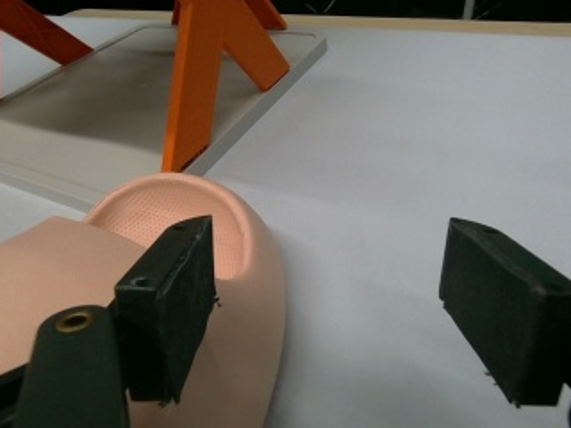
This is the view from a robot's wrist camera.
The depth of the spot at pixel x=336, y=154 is 0.239 m.
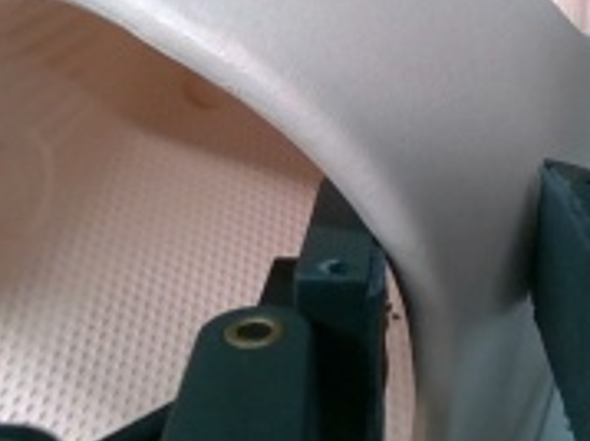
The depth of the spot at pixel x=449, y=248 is 0.086 m.
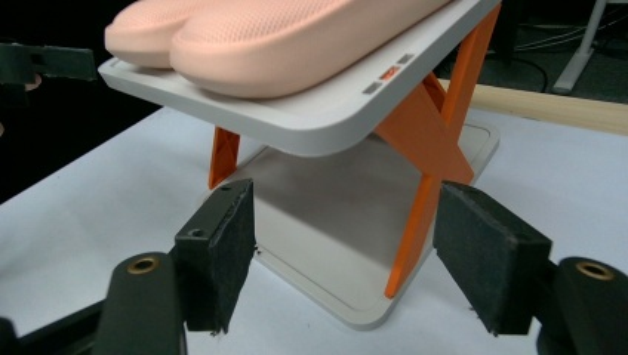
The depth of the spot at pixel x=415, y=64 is 0.140 m.
